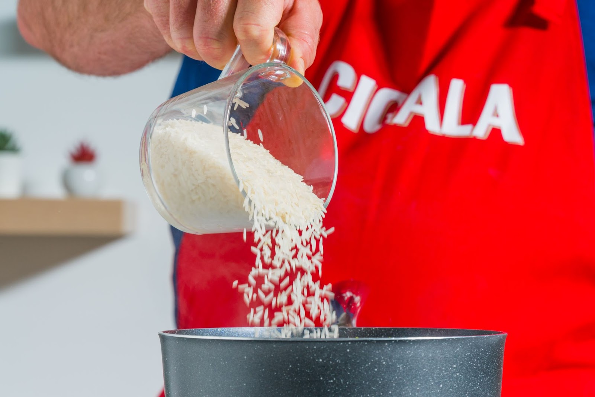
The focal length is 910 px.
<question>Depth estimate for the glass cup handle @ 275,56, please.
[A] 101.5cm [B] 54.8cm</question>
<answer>B</answer>
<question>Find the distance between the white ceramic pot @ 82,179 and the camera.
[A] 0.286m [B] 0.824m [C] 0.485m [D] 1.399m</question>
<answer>D</answer>
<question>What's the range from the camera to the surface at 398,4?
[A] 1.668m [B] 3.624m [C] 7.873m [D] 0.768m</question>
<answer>D</answer>
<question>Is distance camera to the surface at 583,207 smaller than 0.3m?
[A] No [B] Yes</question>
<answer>A</answer>
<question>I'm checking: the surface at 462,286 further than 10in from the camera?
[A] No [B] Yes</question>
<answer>B</answer>
